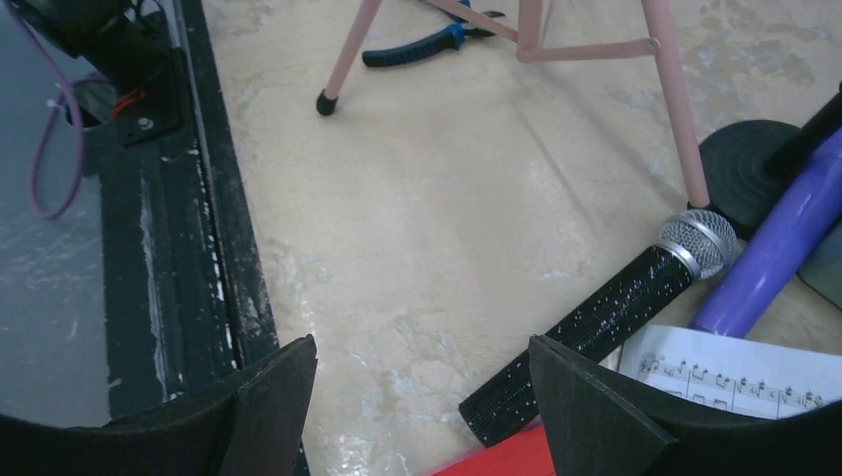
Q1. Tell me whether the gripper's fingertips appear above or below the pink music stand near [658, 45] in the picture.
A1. below

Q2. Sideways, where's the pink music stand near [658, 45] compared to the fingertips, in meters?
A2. right: 0.145 meters

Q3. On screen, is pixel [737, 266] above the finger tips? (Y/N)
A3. Y

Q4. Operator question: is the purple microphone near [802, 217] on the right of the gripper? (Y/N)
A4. Y

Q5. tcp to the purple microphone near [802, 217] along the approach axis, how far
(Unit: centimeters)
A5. 13.8 centimeters

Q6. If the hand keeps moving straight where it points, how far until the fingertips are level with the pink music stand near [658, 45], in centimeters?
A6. 18.8 centimeters

